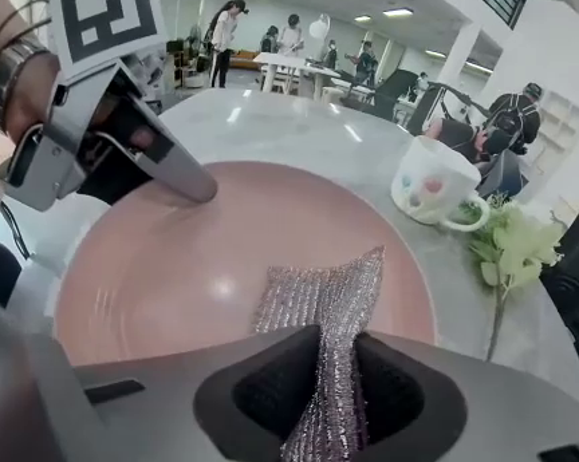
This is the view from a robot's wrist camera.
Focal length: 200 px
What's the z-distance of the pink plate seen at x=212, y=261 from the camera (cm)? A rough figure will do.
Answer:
16
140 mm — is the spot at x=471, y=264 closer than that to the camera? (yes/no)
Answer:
No
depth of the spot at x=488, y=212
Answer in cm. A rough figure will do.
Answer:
16
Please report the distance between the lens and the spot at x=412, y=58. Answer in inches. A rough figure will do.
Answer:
119
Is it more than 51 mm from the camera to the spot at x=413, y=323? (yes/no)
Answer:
Yes
